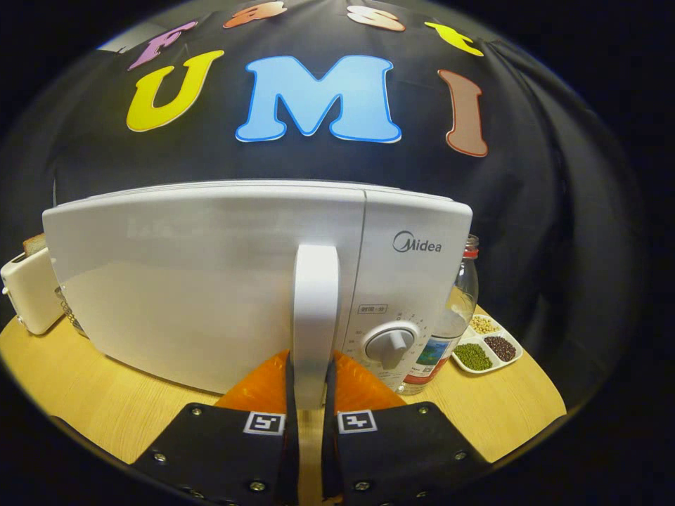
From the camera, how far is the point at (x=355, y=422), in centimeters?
5.9 cm
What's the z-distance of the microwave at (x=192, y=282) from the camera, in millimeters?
112 mm
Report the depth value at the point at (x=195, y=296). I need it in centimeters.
11.5 cm
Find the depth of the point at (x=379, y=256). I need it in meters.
0.119 m
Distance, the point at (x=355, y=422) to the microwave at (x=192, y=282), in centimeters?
11.6 cm
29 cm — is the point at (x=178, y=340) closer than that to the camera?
yes
